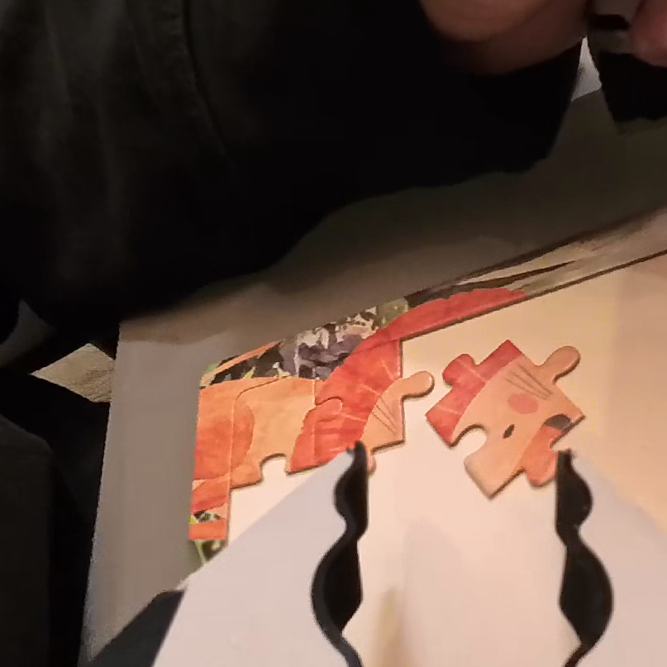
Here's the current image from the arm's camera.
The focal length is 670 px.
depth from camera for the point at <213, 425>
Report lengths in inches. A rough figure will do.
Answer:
Around 9 inches
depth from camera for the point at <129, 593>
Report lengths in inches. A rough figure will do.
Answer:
Around 9 inches
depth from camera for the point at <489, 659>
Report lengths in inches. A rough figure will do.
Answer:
Around 5 inches
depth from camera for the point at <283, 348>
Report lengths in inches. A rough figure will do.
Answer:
Around 9 inches
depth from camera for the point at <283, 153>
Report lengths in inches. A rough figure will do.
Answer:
Around 9 inches
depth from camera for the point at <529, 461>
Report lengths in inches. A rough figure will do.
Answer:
Around 6 inches
